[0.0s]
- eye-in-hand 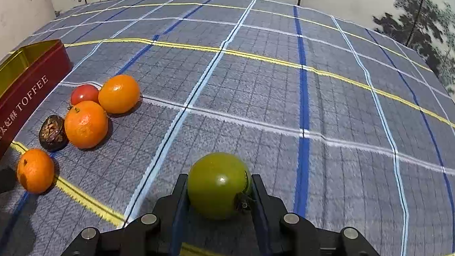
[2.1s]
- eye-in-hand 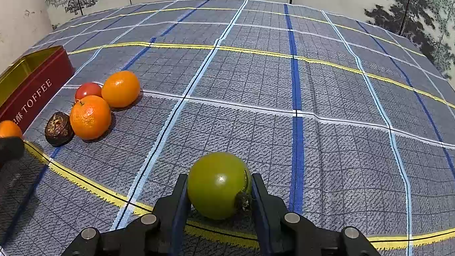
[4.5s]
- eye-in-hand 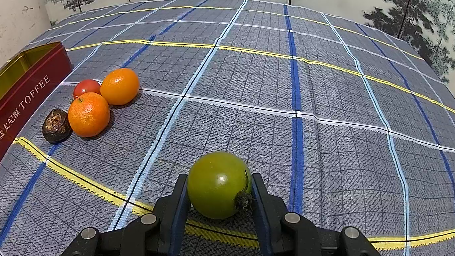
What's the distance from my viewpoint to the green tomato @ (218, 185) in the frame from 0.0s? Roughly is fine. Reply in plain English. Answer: The image puts the green tomato @ (218, 185) in the frame from 0.0s at a depth of 0.09 m.
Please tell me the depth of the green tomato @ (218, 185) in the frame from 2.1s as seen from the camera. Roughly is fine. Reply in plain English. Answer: As far as I can tell, the green tomato @ (218, 185) in the frame from 2.1s is 0.09 m from the camera.
